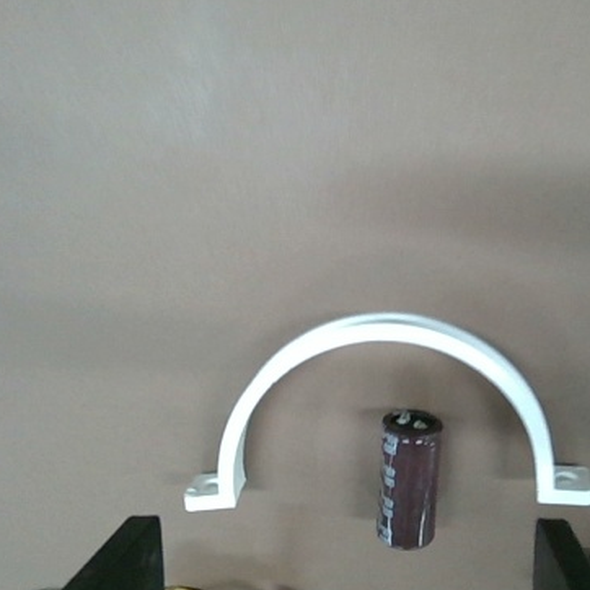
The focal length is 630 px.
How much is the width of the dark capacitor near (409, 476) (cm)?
2.7 centimeters.
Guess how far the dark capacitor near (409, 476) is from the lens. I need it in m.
0.298 meters.
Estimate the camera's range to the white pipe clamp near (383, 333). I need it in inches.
11.3 inches.
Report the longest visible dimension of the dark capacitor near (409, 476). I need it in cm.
6.7 centimeters.
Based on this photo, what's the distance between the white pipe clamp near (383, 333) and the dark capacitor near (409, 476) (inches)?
2.8 inches.
